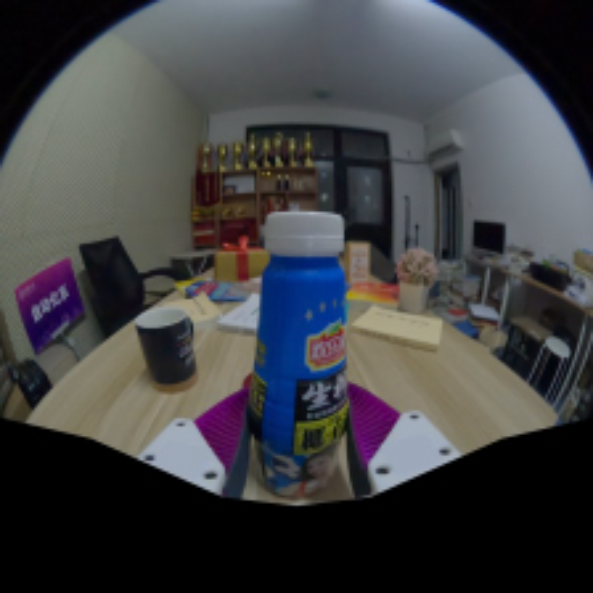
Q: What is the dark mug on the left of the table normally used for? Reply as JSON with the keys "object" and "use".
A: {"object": "dark mug", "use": "holding drinks"}
Q: In the actual world, the surface at (199,176) is how far from the round wooden table near (160,398) (millimeters)?
A: 3473 millimetres
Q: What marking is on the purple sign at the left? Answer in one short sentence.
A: It has large white writing on it.
Q: So how far away from us is the round wooden table near (160,398) in this picture (millimeters)?
A: 248 millimetres
Q: How much is the distance from the white screw cap near (303,234) to the surface at (146,379) (millimeters)?
A: 341 millimetres
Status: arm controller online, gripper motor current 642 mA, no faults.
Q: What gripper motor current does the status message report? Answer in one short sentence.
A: The gripper motor current is 642 mA.
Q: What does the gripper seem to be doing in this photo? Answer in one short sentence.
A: It seems to be grasping a blue bottle at the table.
